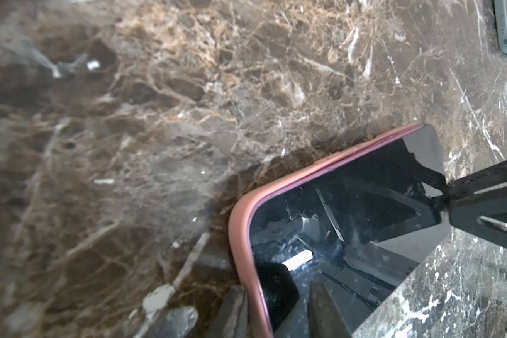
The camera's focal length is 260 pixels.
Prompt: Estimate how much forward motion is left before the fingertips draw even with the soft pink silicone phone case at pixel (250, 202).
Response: The soft pink silicone phone case at pixel (250, 202) is 15 millimetres ahead.

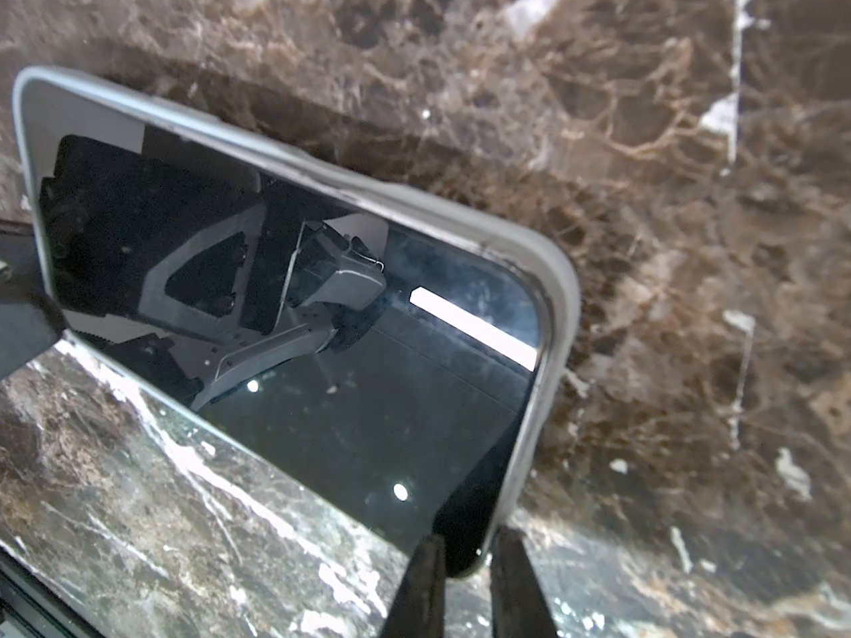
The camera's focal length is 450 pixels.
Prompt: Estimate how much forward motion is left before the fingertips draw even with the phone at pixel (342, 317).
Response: The phone at pixel (342, 317) is 21 millimetres ahead.

